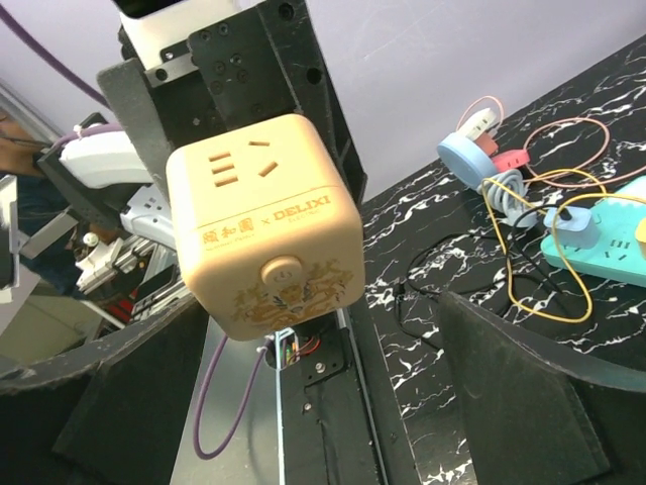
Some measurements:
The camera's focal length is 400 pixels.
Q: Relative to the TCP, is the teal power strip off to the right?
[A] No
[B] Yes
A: [B]
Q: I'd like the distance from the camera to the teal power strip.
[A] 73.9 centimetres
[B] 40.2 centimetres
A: [B]
